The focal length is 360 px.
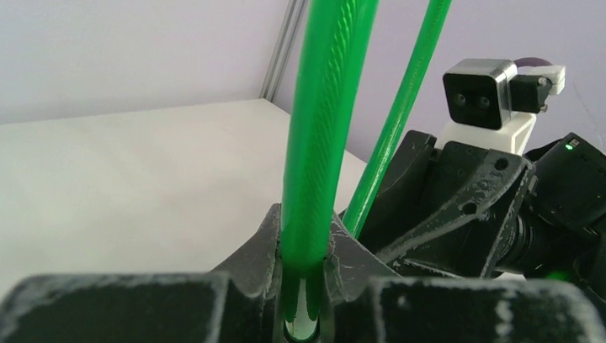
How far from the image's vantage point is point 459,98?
240mm

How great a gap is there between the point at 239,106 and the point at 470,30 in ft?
1.605

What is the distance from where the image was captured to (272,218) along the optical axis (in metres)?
0.123

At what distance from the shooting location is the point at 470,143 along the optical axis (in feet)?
0.796

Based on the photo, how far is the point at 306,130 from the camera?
7.2 cm

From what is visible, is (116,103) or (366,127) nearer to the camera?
(116,103)

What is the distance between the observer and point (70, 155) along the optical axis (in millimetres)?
479

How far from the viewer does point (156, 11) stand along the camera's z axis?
1.921ft

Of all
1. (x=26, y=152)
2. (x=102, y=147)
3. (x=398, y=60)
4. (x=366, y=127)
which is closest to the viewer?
(x=26, y=152)

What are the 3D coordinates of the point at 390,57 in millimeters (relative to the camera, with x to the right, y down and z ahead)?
(183, -237, 745)

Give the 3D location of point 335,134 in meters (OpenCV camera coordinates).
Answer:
(0.007, -0.008, 0.072)

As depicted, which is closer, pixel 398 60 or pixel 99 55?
pixel 99 55

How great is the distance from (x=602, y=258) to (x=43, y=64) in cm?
66.0

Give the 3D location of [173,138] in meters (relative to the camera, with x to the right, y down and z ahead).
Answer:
(-0.215, -0.055, 0.605)

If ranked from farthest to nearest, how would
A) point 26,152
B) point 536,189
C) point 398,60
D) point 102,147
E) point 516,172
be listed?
point 398,60, point 102,147, point 26,152, point 536,189, point 516,172

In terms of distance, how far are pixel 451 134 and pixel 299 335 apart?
0.199m

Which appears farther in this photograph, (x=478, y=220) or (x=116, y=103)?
(x=116, y=103)

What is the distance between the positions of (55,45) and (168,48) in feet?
0.591

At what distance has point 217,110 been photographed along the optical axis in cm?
75.1

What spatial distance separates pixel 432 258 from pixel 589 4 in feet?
1.995

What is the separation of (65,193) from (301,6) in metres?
0.626

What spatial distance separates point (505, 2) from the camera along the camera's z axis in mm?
612

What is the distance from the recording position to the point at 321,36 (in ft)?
0.210
